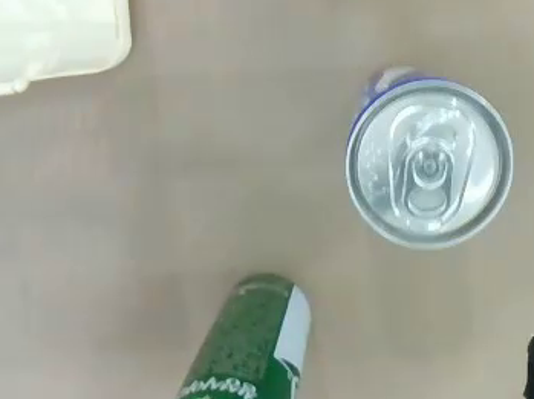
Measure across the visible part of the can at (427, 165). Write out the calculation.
Physical span ≈ 5.1 cm
Endpoints: (402, 243), (455, 83)
Apparent span = sqrt((455 - 402)^2 + (243 - 83)^2) = 169 px
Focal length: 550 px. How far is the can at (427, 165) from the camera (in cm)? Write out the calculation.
Depth = focal length * physical span / apparent span = 550 * 5.1 / 169 = 16.6 cm
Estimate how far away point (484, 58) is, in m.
0.28
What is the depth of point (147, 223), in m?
0.32
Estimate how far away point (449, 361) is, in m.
0.34
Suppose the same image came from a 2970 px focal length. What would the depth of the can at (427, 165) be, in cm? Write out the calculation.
Depth = focal length * physical span / apparent span = 2970 * 5.1 / 169 = 89.6 cm
